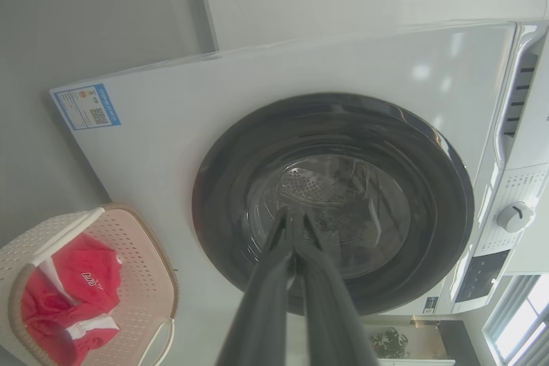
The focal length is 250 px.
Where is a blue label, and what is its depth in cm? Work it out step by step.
Location: (87, 105)
Edge pixels: (82, 87), (89, 128)
Apparent span = √((89 - 82)² + (128 - 87)²) = 42 px
Real span ≈ 7.2 cm
Depth = focal length × real span / apparent span = 250 × 7.2 / 42 = 42.9 cm
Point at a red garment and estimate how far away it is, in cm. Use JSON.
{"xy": [84, 269], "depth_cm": 42.4}
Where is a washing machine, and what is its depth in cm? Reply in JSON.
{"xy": [166, 148], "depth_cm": 43.6}
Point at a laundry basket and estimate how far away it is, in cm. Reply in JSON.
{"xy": [144, 254], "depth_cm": 51.7}
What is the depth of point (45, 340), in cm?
33.0
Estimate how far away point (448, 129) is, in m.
0.354
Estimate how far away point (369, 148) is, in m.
0.384
